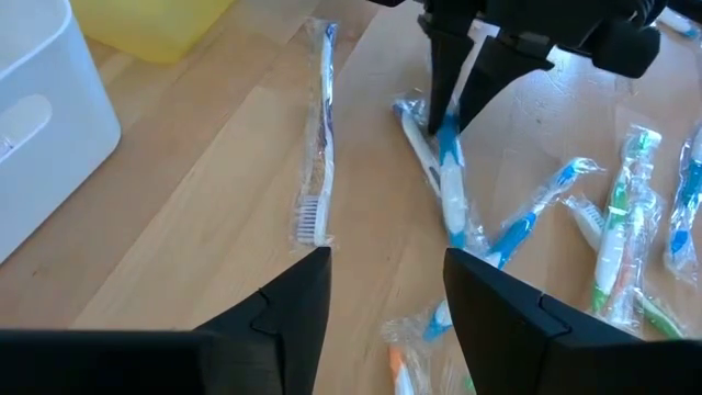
Sorting detections by x descending, would the white bin @ x=59, y=125 come after or before an object sitting exactly at the image centre?
a: after
b: before
Answer: a: after
If we cropped this photo down to only its right half, would the part of the white bin @ x=59, y=125 still be in it?
a: yes
b: no
Answer: b: no
